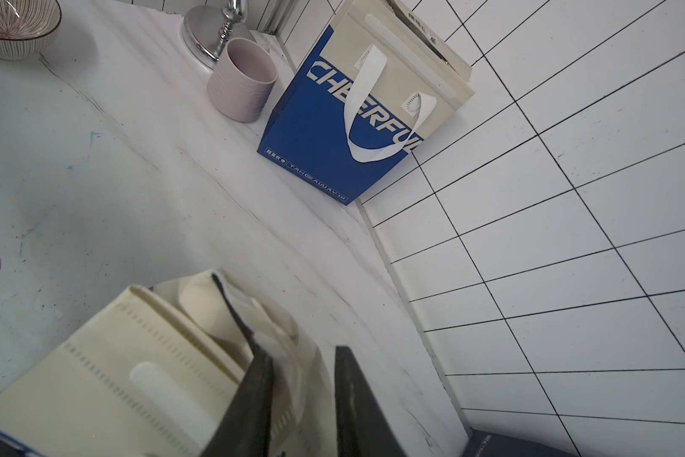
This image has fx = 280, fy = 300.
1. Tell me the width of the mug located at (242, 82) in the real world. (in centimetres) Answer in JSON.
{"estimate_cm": 9.2}
